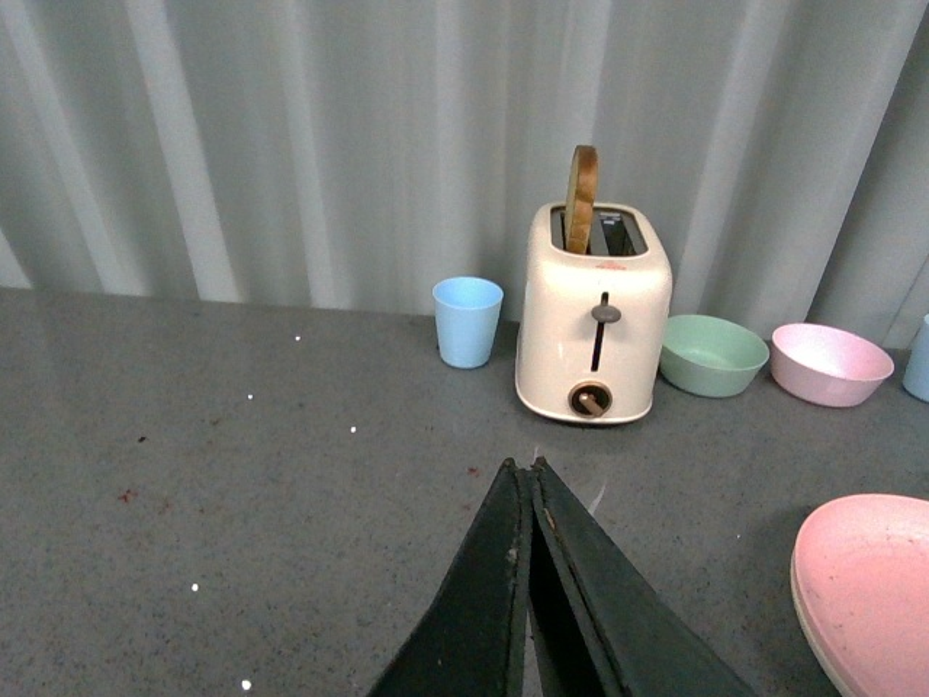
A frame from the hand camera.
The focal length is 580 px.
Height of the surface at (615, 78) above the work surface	11.6 in
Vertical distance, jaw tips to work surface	11.0 in
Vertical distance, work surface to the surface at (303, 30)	12.9 in
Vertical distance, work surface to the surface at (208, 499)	0.0 in
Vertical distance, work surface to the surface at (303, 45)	12.4 in
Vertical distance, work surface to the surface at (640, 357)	3.4 in
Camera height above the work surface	13.8 in
